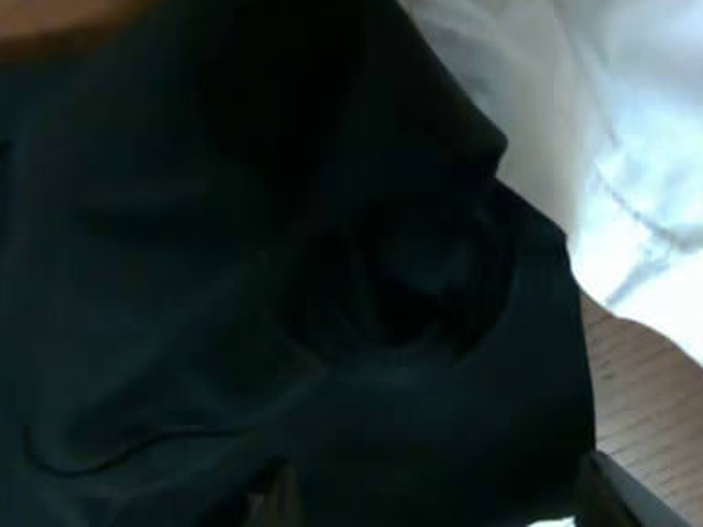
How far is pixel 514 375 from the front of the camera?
0.130 meters

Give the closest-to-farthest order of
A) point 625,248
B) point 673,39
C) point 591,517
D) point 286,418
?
point 591,517 < point 673,39 < point 625,248 < point 286,418

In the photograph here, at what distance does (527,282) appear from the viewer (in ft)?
0.411

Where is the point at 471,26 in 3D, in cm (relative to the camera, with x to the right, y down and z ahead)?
(2.2, -4.3, 10.6)

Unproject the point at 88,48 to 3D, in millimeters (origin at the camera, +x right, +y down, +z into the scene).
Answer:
(-60, -50, 147)

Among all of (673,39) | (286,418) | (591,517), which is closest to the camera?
(591,517)

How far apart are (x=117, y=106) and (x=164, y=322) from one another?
49 mm

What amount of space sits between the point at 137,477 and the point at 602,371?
0.406 feet

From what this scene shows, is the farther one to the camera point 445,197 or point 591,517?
point 445,197

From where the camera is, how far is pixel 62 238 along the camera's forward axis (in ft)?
0.475

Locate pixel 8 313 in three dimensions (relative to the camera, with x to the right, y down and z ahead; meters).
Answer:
(-0.082, 0.012, 0.154)

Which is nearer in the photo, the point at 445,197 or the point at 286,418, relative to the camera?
the point at 445,197

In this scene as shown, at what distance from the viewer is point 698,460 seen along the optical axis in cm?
14.4

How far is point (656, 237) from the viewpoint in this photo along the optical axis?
0.397 feet

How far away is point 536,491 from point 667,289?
58 millimetres

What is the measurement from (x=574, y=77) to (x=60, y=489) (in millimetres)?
163

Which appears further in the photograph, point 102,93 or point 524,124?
point 102,93

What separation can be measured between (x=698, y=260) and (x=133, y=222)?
125 millimetres

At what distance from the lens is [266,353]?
14.1 cm

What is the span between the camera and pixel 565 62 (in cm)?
10.8

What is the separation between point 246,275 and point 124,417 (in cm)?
5.1

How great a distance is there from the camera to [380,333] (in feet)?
0.427

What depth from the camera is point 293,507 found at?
9.1 cm
